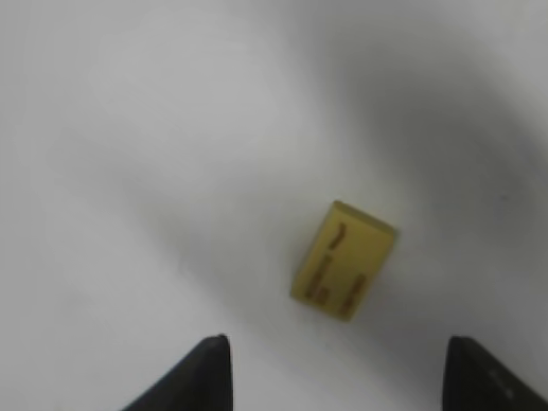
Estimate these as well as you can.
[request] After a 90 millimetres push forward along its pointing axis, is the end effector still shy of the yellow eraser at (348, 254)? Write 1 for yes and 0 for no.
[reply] 0
